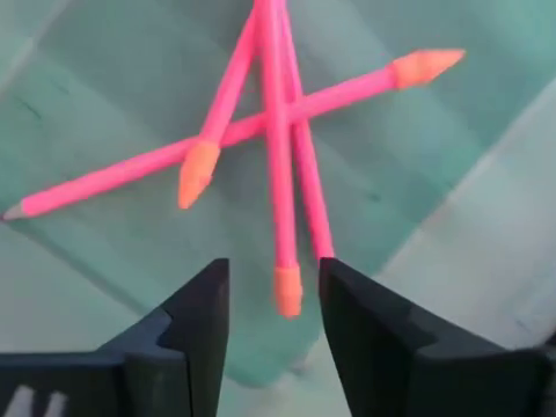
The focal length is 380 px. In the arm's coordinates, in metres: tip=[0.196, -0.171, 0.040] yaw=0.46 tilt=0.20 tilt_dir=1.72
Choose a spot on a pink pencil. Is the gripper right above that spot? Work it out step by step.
Pink pencil: pixel (320, 227)
Going straight down, the gripper lands at: (260, 231)
Error right in the picture ≈ 0.025 m
Error up in the picture ≈ 0.002 m
Picture right, in the arm's axes = (cos(yaw), sin(yaw)) = (cos(0.46), sin(0.46)) = (0.896, 0.444)
Picture up, in the arm's axes = (-sin(yaw), cos(yaw)) = (-0.444, 0.896)
Move = error right × picture right + error up × picture up = 0.025 × (0.896, 0.444) + 0.002 × (-0.444, 0.896) = (0.022, 0.013) m
Target = tip + move = (0.196, -0.171) + (0.022, 0.013) = (0.218, -0.158) m
Length of the move = √(0.022² + 0.013²) = 0.026 m
Lined up (within 0.02 m)? 0.026 ≥ 0.02, so no
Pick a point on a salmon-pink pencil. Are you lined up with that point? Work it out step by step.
Salmon-pink pencil: pixel (417, 67)
Going straight down, the gripper lands at: (260, 231)
Error right in the picture ≈ 0.057 m
Error up in the picture ≈ 0.066 m
Picture right, in the arm's axes = (cos(yaw), sin(yaw)) = (cos(0.46), sin(0.46)) = (0.896, 0.444)
Picture up, in the arm's axes = (-sin(yaw), cos(yaw)) = (-0.444, 0.896)
Move = error right × picture right + error up × picture up = 0.057 × (0.896, 0.444) + 0.066 × (-0.444, 0.896) = (0.022, 0.084) m
Target = tip + move = (0.196, -0.171) + (0.022, 0.084) = (0.218, -0.087) m
Length of the move = √(0.022² + 0.084²) = 0.087 m
Lined up (within 0.02 m)? 0.087 ≥ 0.02, so no
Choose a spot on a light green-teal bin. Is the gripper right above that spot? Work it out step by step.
Light green-teal bin: pixel (26, 90)
Going straight down, the gripper lands at: (260, 231)
Error right in the picture ≈ -0.092 m
Error up in the picture ≈ 0.057 m
Picture right, in the arm's axes = (cos(yaw), sin(yaw)) = (cos(0.46), sin(0.46)) = (0.896, 0.444)
Picture up, in the arm's axes = (-sin(yaw), cos(yaw)) = (-0.444, 0.896)
Move = error right × picture right + error up × picture up = -0.092 × (0.896, 0.444) + 0.057 × (-0.444, 0.896) = (-0.108, 0.010) m
Target = tip + move = (0.196, -0.171) + (-0.108, 0.010) = (0.088, -0.161) m
Length of the move = √((-0.108)² + 0.010²) = 0.108 m
Lined up (within 0.02 m)? 0.108 ≥ 0.02, so no
